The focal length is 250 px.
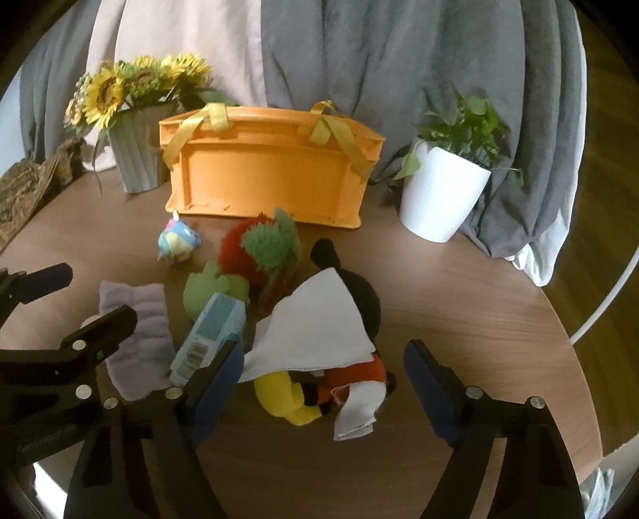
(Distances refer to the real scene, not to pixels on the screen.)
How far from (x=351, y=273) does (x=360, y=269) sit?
4.52 inches

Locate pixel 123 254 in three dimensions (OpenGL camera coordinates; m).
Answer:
(-0.248, 0.025, -0.230)

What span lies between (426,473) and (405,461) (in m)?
0.023

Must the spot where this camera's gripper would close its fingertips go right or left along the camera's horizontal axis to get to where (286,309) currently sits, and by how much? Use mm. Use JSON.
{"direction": "left", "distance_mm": 25}

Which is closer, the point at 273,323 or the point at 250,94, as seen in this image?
the point at 273,323

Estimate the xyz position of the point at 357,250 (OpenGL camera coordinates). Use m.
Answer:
(0.045, 0.031, -0.319)

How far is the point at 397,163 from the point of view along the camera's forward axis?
450mm

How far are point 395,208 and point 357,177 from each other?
181mm

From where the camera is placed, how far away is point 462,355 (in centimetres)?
22.0

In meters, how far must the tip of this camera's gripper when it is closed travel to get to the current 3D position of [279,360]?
0.027

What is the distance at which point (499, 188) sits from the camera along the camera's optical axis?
0.376 m

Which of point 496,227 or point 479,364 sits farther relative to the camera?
point 496,227

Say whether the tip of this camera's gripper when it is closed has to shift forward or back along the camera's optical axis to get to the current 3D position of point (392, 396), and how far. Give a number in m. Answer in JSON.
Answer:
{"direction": "forward", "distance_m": 0.049}

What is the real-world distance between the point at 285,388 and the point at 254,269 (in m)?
0.110

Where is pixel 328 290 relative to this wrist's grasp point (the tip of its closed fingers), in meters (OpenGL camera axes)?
(0.002, 0.026, -0.027)

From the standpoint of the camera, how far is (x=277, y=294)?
0.720 feet

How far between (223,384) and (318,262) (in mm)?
120

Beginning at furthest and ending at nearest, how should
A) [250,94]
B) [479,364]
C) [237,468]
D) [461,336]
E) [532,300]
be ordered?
[250,94]
[532,300]
[461,336]
[479,364]
[237,468]

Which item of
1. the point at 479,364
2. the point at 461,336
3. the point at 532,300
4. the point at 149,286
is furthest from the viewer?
the point at 532,300

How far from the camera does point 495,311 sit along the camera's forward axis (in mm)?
284

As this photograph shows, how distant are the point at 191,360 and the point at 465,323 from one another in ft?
0.922

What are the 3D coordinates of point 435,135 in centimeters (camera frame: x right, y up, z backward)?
(15.6, 19.3, -27.8)

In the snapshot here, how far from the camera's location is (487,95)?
0.272 meters

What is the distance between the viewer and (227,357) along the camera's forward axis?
3.57 inches

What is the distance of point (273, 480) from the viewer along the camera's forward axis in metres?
0.116

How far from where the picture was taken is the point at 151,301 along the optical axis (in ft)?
0.446

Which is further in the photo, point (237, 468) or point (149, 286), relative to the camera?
point (149, 286)
